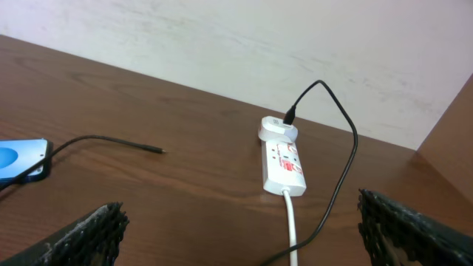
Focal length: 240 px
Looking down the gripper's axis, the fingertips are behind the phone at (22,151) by 175 millimeters.
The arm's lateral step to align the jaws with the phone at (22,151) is 255 millimeters left.
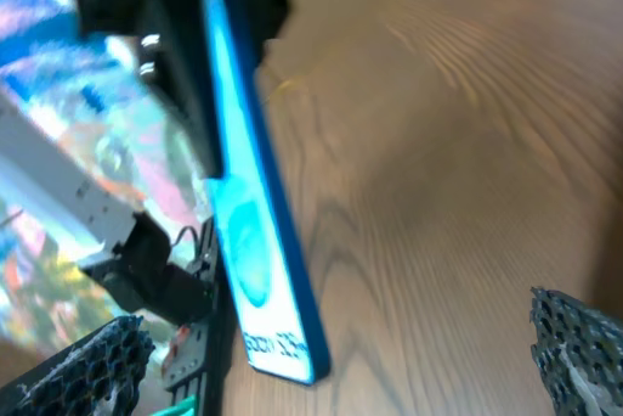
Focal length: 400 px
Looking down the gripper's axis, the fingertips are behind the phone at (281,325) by 34 millimeters.
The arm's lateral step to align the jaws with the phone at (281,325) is 15 millimeters left.
